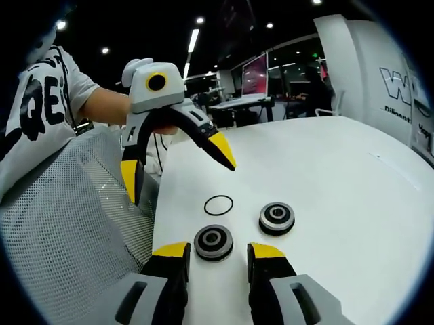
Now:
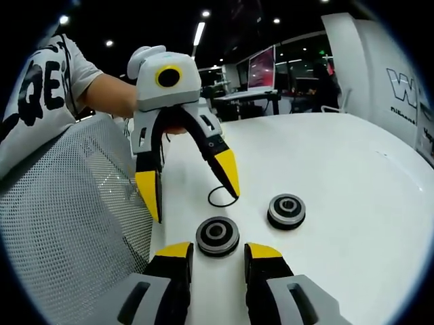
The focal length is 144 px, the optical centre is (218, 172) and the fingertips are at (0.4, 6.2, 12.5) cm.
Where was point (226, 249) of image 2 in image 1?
[221, 254]
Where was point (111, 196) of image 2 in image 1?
[110, 203]
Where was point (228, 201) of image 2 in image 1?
[222, 210]
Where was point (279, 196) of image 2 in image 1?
[270, 204]
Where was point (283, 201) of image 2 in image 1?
[273, 209]
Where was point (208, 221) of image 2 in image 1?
[204, 229]
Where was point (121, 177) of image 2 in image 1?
[120, 188]
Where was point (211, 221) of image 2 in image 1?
[207, 229]
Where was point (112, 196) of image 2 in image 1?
[110, 203]
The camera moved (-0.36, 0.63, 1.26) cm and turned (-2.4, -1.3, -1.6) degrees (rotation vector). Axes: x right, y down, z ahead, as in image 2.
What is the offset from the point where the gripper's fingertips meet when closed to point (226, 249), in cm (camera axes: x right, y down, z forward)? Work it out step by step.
Match in image 1: (221, 254)
Lens distortion: too large to triangulate
Depth by eye: about 11.6 cm
Right of the camera: about 0.7 cm
Down from the camera: about 7.0 cm
Offset = (right, down, depth) - fingertips = (0.7, 7.0, 11.6) - (0.4, 6.2, 12.5) = (0.3, 0.8, -0.9) cm
Would closing now pinch that exact spot? yes
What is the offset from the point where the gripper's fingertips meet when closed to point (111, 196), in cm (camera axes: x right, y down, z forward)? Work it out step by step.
Match in image 1: (110, 203)
Lens distortion: too large to triangulate
Depth by eye: about 15.3 cm
Right of the camera: about -14.5 cm
Down from the camera: about 3.2 cm
Offset = (right, down, depth) - fingertips = (-14.5, 3.2, 15.3) - (0.4, 6.2, 12.5) = (-14.9, -3.0, 2.8) cm
Would closing now pinch that exact spot? no
